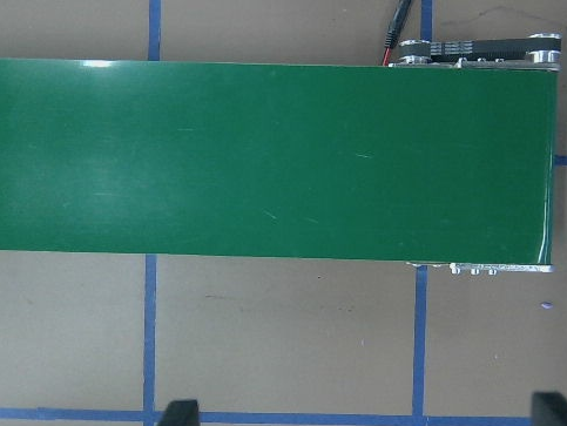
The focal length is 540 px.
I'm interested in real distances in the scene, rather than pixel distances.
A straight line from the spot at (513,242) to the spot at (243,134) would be 22.6 centimetres long.
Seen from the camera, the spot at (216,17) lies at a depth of 48.7 centimetres.
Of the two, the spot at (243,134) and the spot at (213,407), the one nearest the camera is the spot at (243,134).
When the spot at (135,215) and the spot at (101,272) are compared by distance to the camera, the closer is the spot at (135,215).
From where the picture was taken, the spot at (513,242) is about 41.0 centimetres away.
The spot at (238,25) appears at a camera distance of 48.5 centimetres.
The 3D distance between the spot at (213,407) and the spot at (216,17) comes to 35.2 centimetres.
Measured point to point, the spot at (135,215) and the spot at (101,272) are 9.9 centimetres apart.
